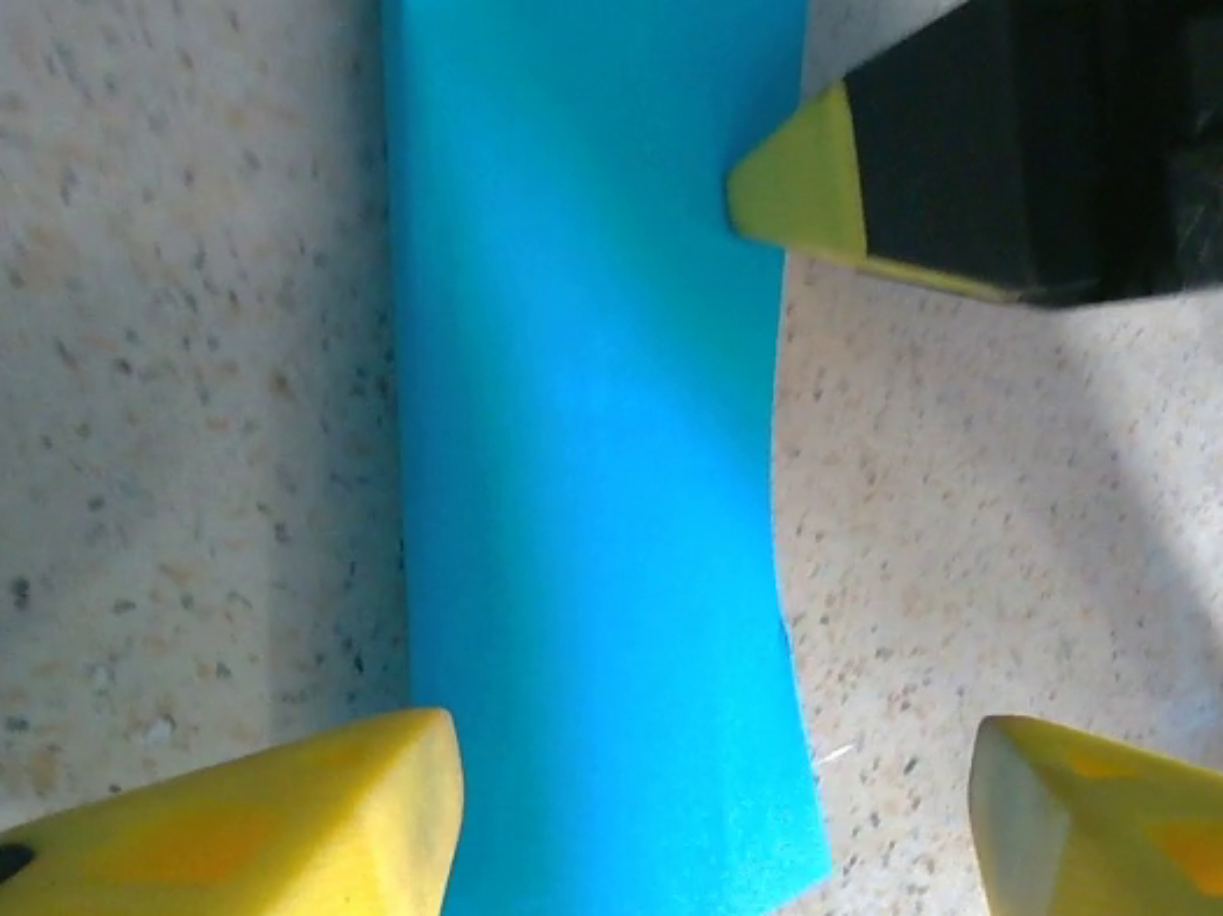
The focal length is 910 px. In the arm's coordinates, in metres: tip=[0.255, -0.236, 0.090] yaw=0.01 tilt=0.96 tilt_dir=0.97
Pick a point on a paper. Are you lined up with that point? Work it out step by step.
Paper: pixel (590, 325)
Going straight down, the gripper lands at: (413, 725)
Offset right in the image ~ 0.027 m
Offset up in the image ~ 0.078 m
Image right, in the arm's axes = (cos(yaw), sin(yaw)) = (cos(0.01), sin(0.01)) = (1.000, 0.010)
Image up, in the arm's axes = (-sin(yaw), cos(yaw)) = (-0.010, 1.000)
Move = offset right * image right + offset up * image up = 0.027 * (1.000, 0.010) + 0.078 * (-0.010, 1.000) = (0.026, 0.078) m
New position = tip + move = (0.255, -0.236) + (0.026, 0.078) = (0.281, -0.158) m
Distance to move = sqrt(0.026**2 + 0.078**2) = 0.082 m
Lined up (within 0.02 m)? 0.082 >= 0.02, so no
